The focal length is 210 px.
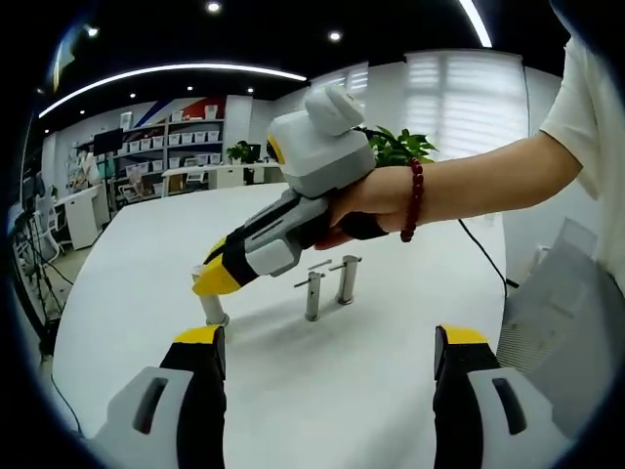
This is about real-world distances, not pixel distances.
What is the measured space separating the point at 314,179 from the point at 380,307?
0.207 meters

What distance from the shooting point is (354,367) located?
17.6 centimetres

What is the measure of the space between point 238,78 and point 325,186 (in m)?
5.601

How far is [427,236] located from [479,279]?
0.232 metres

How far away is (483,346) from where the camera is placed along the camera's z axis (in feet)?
0.219

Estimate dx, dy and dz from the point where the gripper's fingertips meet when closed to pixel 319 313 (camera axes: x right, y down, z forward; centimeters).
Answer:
(-1.2, 3.7, 13.5)

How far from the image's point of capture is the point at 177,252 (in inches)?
13.42

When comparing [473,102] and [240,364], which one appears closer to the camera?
[240,364]

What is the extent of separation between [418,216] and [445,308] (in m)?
0.200

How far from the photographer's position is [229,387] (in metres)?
0.137

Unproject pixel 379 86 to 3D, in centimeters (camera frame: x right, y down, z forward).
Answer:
(82.6, -236.2, 250.4)

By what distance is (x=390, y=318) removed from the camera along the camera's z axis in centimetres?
24.8

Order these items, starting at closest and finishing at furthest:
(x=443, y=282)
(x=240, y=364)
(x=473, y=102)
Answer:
1. (x=240, y=364)
2. (x=443, y=282)
3. (x=473, y=102)

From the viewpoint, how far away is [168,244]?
1.197ft

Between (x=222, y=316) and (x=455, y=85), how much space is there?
117.91 inches

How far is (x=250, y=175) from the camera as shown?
3.818 m

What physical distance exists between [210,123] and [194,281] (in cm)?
541.9

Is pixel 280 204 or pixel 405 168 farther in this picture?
pixel 280 204

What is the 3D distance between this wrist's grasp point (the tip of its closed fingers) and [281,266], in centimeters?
6.0

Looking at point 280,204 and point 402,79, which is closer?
point 280,204

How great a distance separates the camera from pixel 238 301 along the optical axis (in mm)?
251

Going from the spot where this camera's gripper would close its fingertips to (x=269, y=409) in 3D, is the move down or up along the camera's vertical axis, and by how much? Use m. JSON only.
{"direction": "down", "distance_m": 0.087}

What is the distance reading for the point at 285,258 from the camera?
14.2 centimetres

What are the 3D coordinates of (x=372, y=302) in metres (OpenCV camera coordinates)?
(0.065, 0.091, 0.278)

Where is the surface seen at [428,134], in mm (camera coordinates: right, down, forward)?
(1298, -1322, 2160)

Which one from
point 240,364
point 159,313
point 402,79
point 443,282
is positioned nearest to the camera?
point 240,364

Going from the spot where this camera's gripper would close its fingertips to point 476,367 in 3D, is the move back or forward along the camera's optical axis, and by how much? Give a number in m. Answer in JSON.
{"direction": "back", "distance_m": 0.061}
